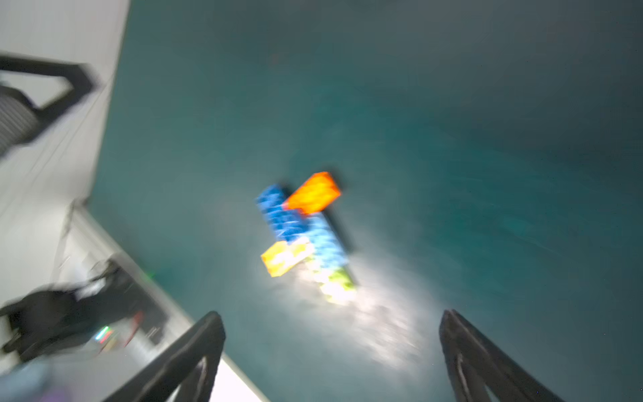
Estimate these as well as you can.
Q1. Ignoring left-right and up-down, how far ahead of the fingers along the tool axis is the orange brick located at (318, 191), in cm?
A1. 19.0

Q2. How far do the fingertips need to slide left or right to match up with the orange brick located at (318, 191), in cm? Count right as positive.
A2. -0.7

